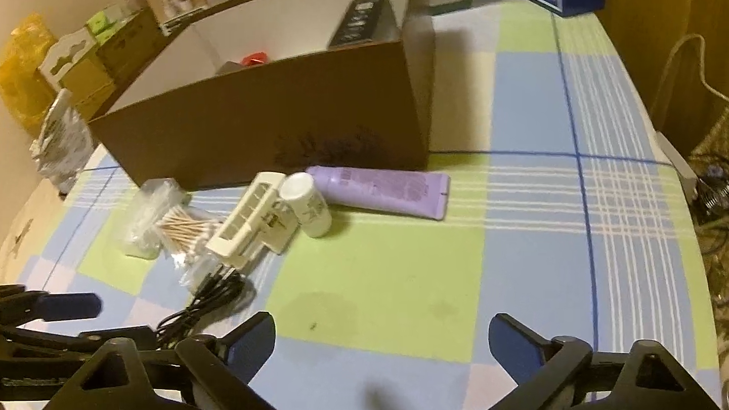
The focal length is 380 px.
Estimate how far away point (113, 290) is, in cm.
30.7
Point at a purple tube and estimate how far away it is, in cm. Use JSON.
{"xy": [389, 191], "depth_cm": 28.1}
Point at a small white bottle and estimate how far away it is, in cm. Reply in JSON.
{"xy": [299, 191], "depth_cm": 25.8}
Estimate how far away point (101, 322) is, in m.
0.284
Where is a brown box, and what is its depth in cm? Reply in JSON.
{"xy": [355, 106], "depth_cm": 26.0}
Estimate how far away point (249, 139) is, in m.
0.299
